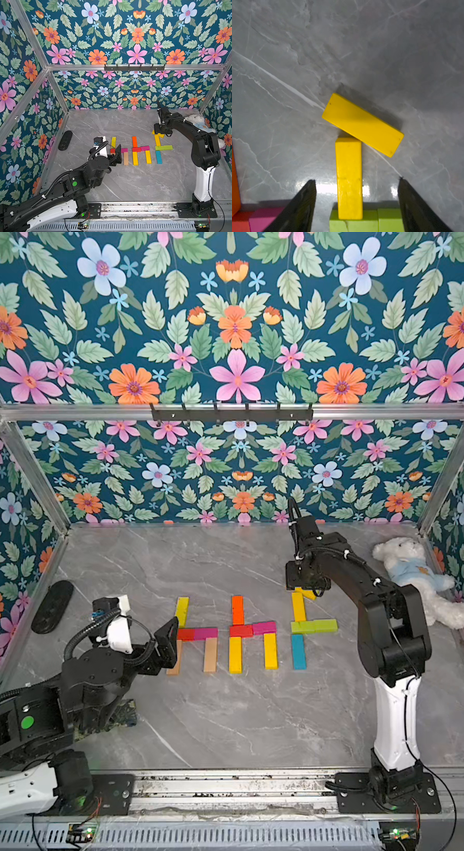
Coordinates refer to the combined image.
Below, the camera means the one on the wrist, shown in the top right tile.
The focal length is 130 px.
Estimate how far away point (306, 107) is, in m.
0.16
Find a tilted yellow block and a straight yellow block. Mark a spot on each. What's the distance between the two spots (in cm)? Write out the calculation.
Tilted yellow block: pixel (362, 124), depth: about 14.7 cm
Straight yellow block: pixel (348, 160), depth: about 15.0 cm
Difference in the image plane: about 4.2 cm
Depth difference = 15.0 - 14.7 = 0.3 cm
Total distance = sqrt(difference in the image plane^2 + depth difference^2) = sqrt(4.2^2 + 0.3^2) = 4.2 cm
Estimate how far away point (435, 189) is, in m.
0.16
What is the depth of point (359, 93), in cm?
15.8
